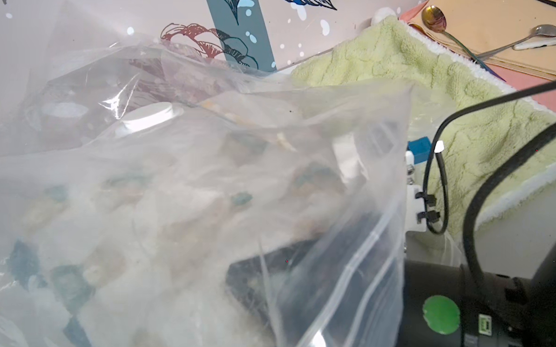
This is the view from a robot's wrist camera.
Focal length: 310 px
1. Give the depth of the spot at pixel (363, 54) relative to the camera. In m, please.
0.51
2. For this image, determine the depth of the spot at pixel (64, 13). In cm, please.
47
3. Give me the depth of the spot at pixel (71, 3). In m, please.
0.46
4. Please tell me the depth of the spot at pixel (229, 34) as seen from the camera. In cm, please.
57
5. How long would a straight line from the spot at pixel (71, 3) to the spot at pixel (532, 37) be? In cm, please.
71
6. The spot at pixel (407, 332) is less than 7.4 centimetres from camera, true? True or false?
False
